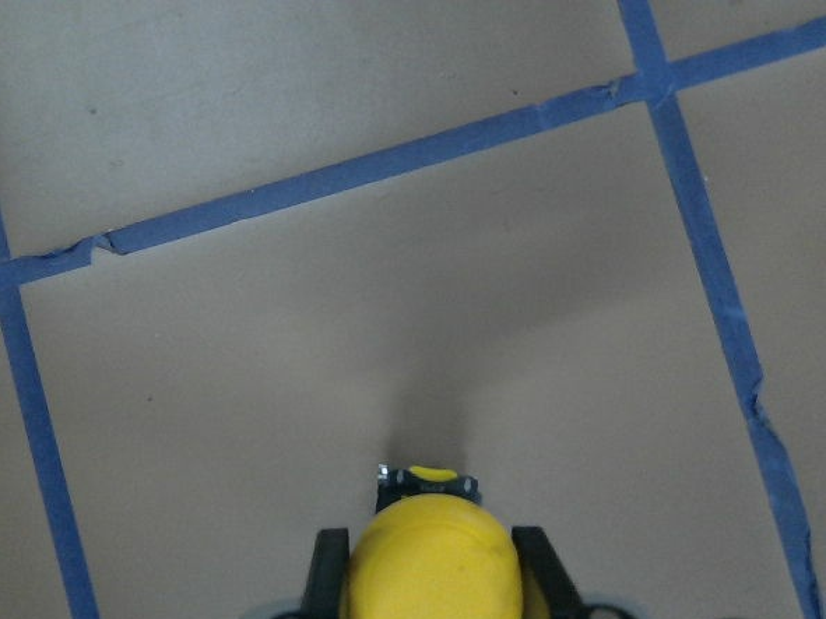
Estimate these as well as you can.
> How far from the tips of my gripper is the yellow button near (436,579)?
15 millimeters
